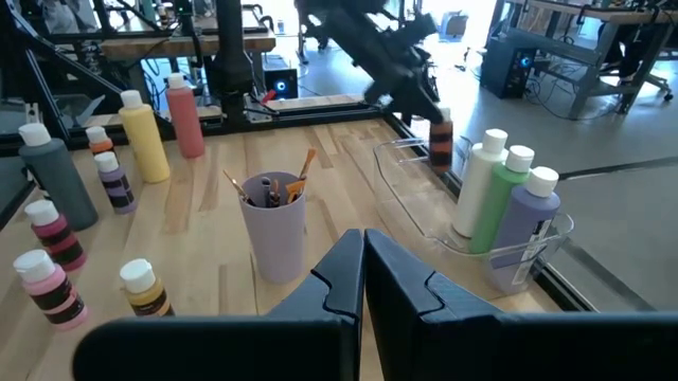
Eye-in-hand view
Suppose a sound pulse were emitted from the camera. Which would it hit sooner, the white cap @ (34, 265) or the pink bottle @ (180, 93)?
the white cap

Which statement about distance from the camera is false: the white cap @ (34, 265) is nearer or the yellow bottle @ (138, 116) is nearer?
the yellow bottle is nearer

